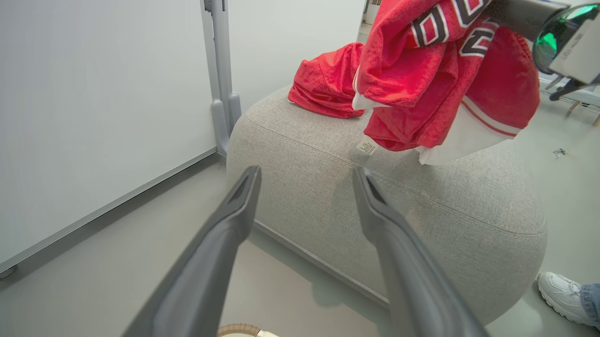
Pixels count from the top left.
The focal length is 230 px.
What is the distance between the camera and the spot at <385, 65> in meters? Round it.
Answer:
0.18 metres
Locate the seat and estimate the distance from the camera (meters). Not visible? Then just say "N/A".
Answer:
<422, 211>, 0.31 metres
